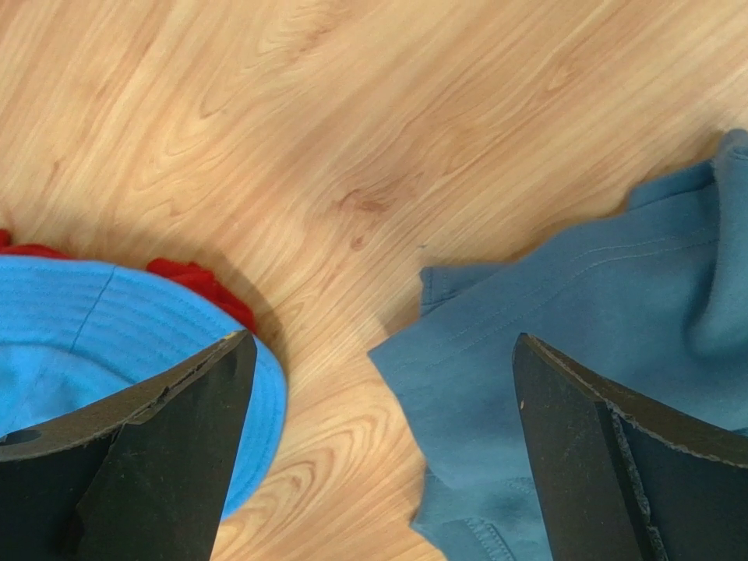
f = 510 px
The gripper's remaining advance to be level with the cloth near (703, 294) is 1.4 inches.
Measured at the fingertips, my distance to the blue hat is 7.9 inches.
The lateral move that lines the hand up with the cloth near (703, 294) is 4.6 inches right.
